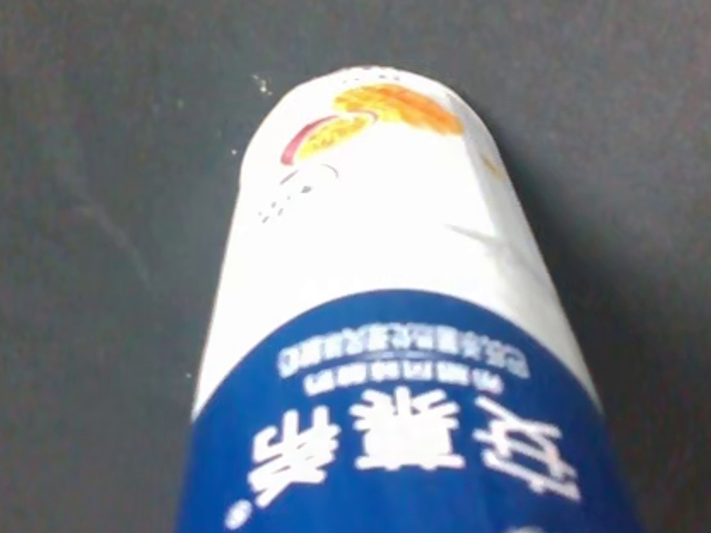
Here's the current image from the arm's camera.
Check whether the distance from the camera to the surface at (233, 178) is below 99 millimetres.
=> no
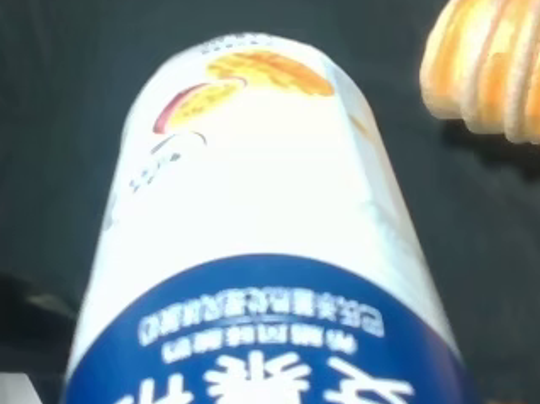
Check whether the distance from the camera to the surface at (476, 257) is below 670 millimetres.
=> yes
